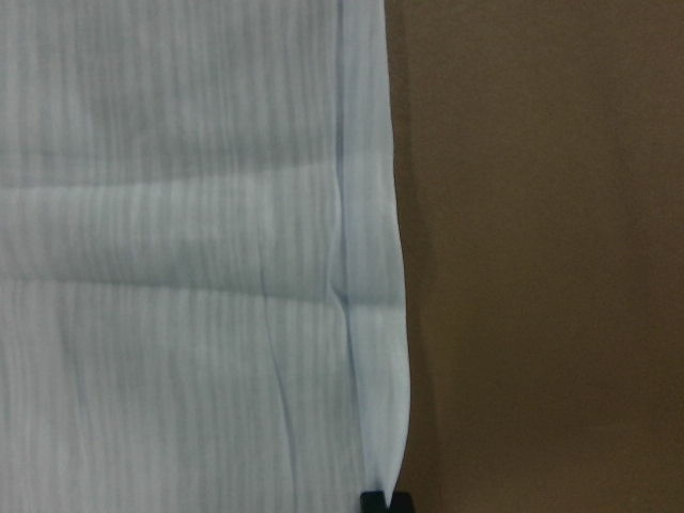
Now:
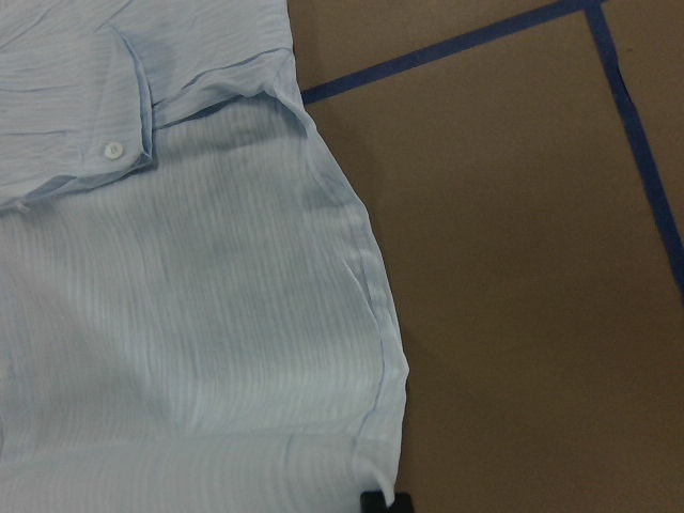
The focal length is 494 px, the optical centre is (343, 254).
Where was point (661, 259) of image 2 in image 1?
out of view
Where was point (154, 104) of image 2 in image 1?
out of view
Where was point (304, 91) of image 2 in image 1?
out of view
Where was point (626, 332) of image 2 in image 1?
out of view
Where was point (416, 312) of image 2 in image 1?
out of view
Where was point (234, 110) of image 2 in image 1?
out of view
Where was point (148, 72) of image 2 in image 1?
out of view
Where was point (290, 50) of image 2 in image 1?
out of view
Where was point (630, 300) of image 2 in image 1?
out of view
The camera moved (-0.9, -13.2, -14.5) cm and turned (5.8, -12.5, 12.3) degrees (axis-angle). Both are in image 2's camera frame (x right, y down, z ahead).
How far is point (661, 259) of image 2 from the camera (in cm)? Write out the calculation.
In image 1: out of view, so can't triangulate
Depth ≈ 27.6 cm
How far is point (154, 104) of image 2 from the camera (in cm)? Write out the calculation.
In image 1: out of view, so can't triangulate
Depth ≈ 33.9 cm
